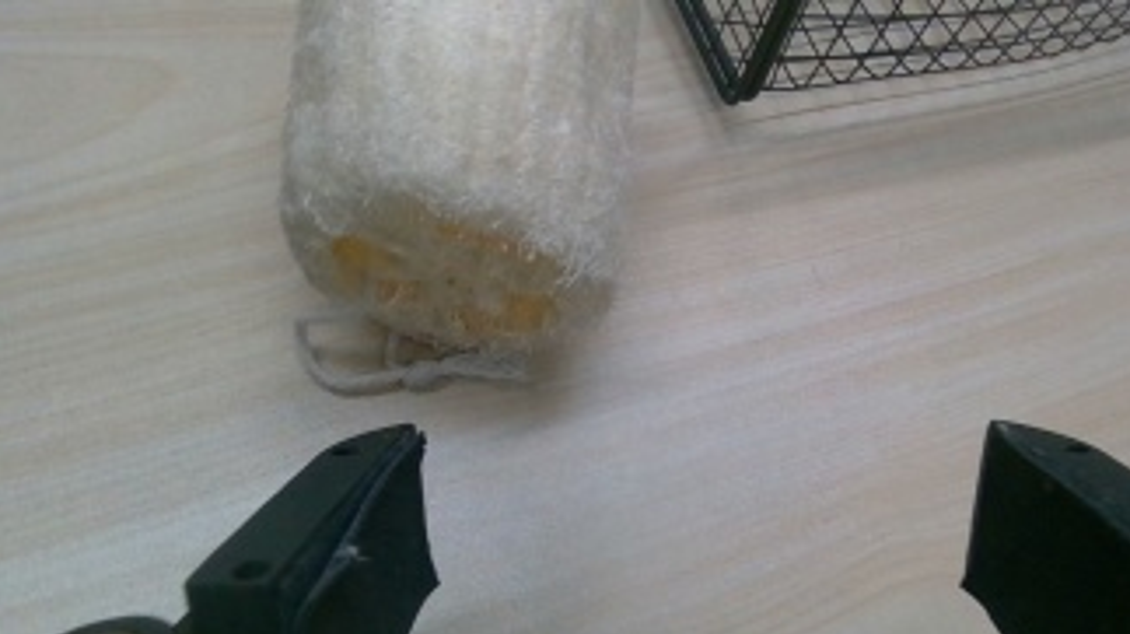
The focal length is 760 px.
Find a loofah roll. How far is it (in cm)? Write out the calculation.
Location: (453, 166)
Endpoints: (281, 197), (620, 197)
Size in pixels = 620 − 281 = 339 px
Actual size ≈ 5.5 cm
Depth = focal length × actual size / size in pixels = 760 × 5.5 / 339 = 12.3 cm
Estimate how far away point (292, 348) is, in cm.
15.8
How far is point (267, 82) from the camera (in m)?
0.18
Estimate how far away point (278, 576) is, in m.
0.07
